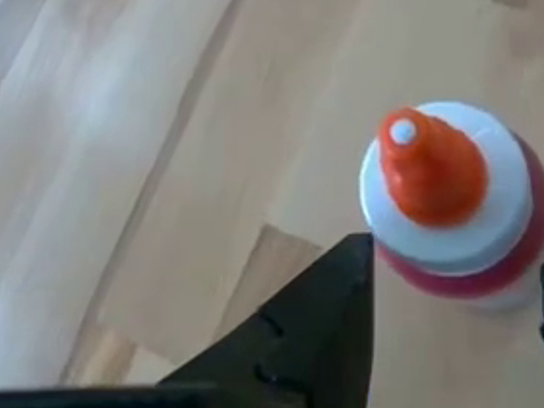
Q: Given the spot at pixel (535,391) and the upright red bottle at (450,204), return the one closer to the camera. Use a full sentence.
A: For the spot at pixel (535,391) versus the upright red bottle at (450,204), closer to the camera is the upright red bottle at (450,204).
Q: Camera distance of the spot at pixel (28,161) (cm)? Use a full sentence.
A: Measured from the camera, the spot at pixel (28,161) is 26.1 cm away.
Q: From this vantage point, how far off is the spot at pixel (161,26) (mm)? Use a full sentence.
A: The camera sees the spot at pixel (161,26) at a depth of 248 mm.
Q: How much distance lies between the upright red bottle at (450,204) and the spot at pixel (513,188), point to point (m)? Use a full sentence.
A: Taking depth into account, the upright red bottle at (450,204) and the spot at pixel (513,188) are 0.011 m apart.
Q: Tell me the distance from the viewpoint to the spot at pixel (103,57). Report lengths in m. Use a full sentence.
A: Looking through the camera, the spot at pixel (103,57) is about 0.256 m away.
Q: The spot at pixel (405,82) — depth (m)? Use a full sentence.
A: The estimated depth of the spot at pixel (405,82) from the camera is 0.202 m.
